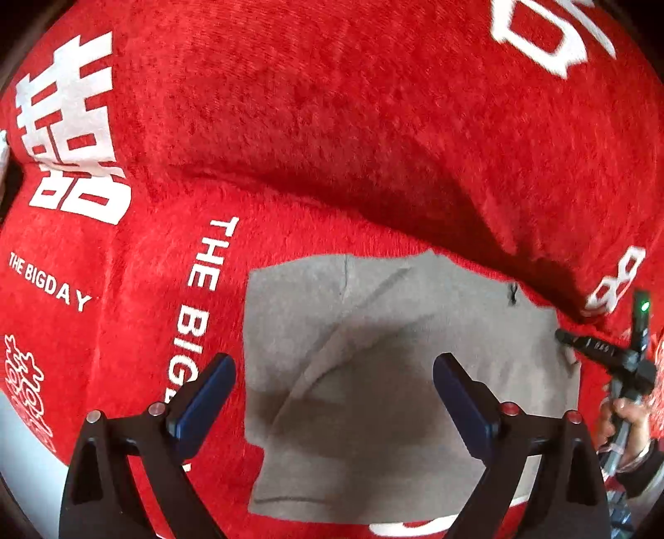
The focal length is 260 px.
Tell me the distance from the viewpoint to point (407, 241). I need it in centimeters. Approx. 27.0 centimetres.
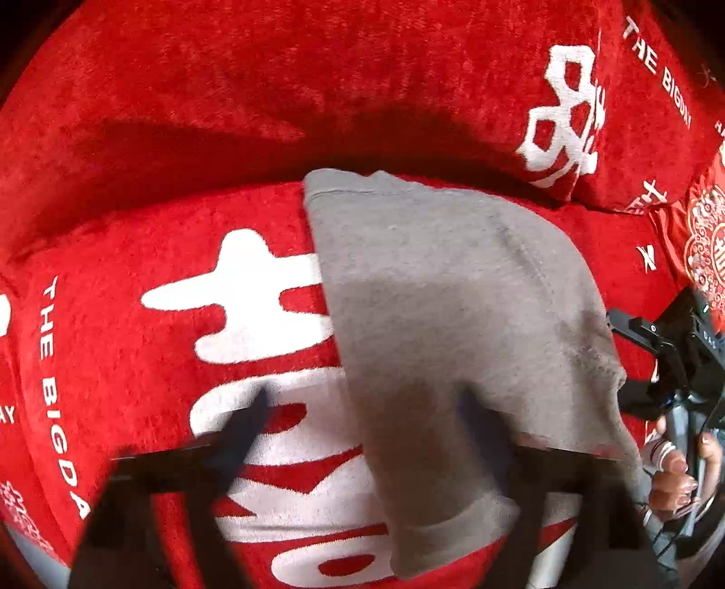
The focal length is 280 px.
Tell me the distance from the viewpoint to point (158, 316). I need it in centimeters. Approx. 19.0 centimetres.
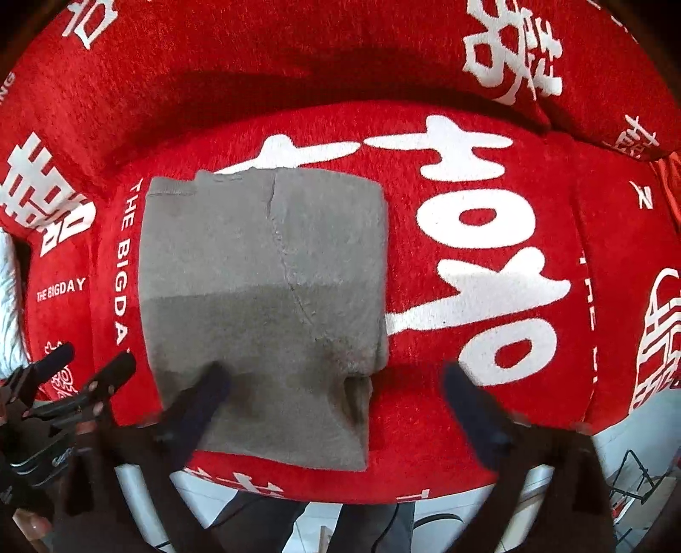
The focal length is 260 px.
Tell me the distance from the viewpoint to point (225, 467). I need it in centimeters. Approx. 22.4 centimetres.
